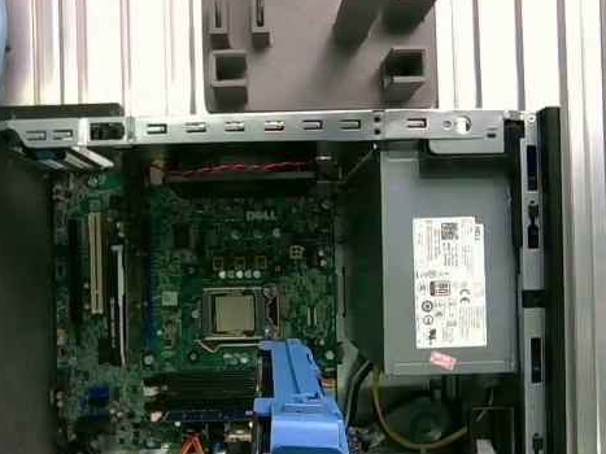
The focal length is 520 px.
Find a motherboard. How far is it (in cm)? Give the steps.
Pixel: (174, 282)
Edges: (56, 310), (335, 306)
Span in the image = √((335 − 56)² + (310 − 306)²) = 279 px
Real span ≈ 24.2 cm
Distance from the camera = focal length × real span / span in the image = 520 × 24.2 / 279 = 45.1 cm
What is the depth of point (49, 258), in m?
0.44
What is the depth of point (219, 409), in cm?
43.3
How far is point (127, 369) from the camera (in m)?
0.44
